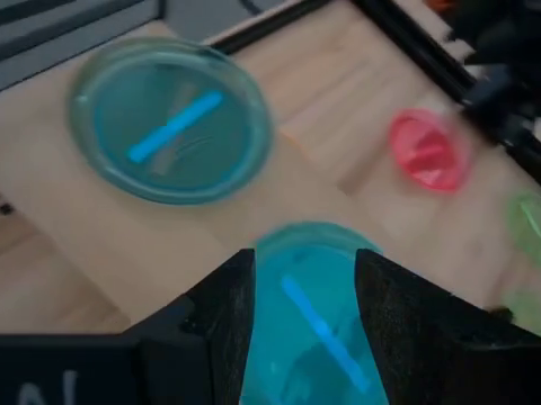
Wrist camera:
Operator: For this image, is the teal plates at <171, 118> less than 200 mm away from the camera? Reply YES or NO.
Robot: NO
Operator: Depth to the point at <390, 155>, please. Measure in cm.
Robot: Roughly 57.2 cm from the viewpoint.
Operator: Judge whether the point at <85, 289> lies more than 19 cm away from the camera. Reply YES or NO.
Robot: YES
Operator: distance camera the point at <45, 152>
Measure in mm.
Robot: Looks like 251 mm.
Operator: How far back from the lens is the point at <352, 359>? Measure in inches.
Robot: The point at <352, 359> sits about 10.6 in away.
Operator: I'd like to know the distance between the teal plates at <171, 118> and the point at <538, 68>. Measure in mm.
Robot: Straight line: 338 mm.
